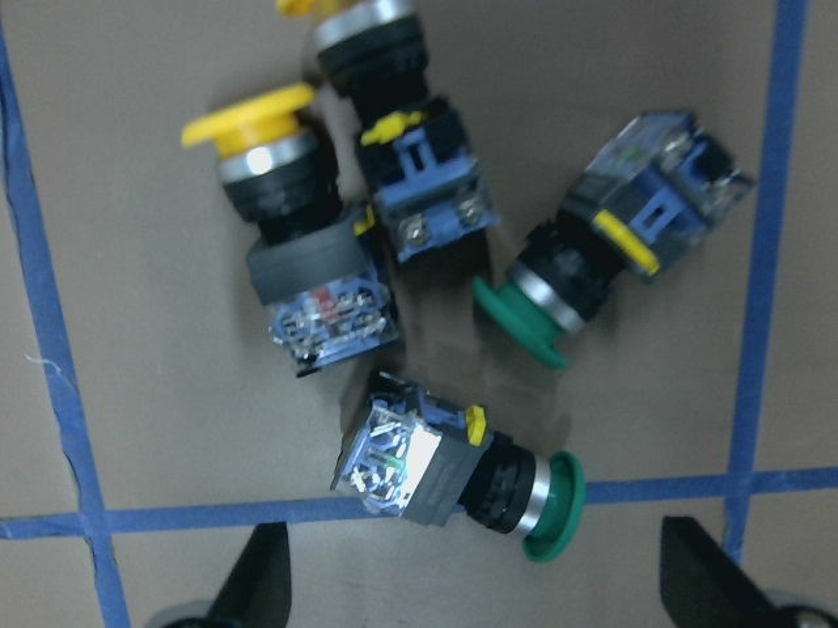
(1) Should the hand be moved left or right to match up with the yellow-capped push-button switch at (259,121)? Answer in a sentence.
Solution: Horizontally, the yellow-capped push-button switch at (259,121) is offset from the gripper to the left.
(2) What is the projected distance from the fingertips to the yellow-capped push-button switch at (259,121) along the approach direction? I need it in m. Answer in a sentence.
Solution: Along the tool axis, the yellow-capped push-button switch at (259,121) sits beyond the tool tip by 0.017 m.
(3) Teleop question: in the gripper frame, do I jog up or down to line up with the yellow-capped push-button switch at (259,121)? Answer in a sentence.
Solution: In gripper coordinates, the vertical direction toward the yellow-capped push-button switch at (259,121) is up.
